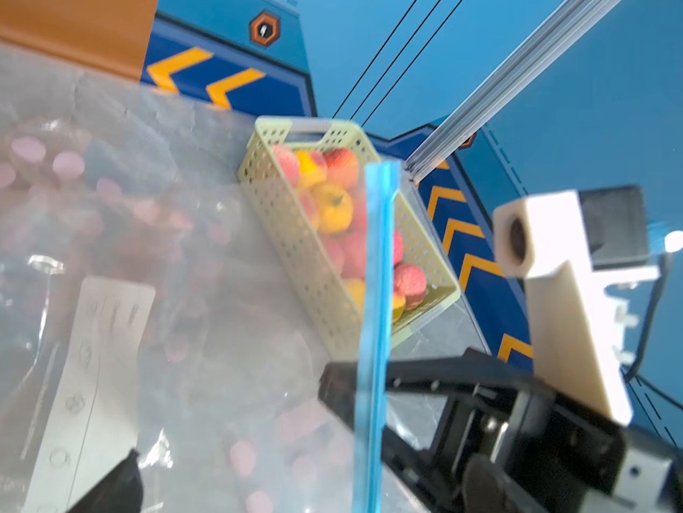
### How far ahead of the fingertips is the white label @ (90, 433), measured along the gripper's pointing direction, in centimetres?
13.5 cm

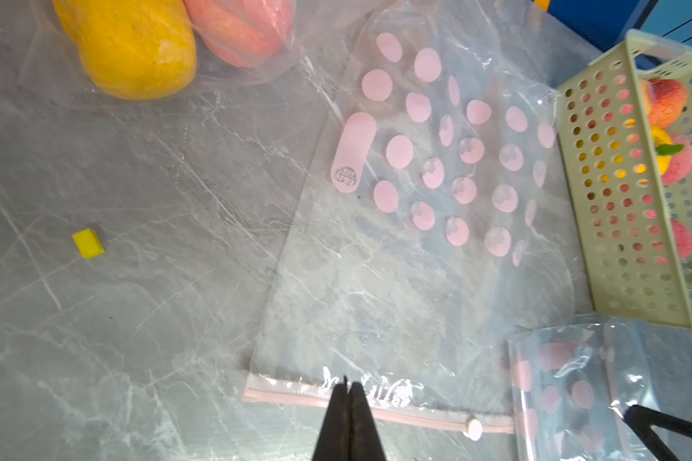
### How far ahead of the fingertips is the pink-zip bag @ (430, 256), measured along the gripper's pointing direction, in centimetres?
16.0 cm

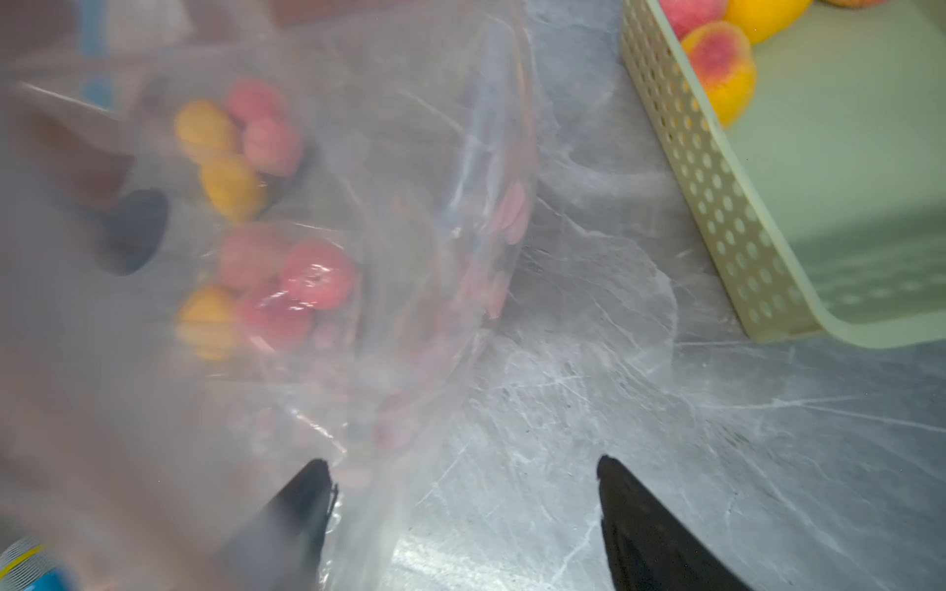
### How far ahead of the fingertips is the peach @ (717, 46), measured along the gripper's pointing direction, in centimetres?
20.3 cm

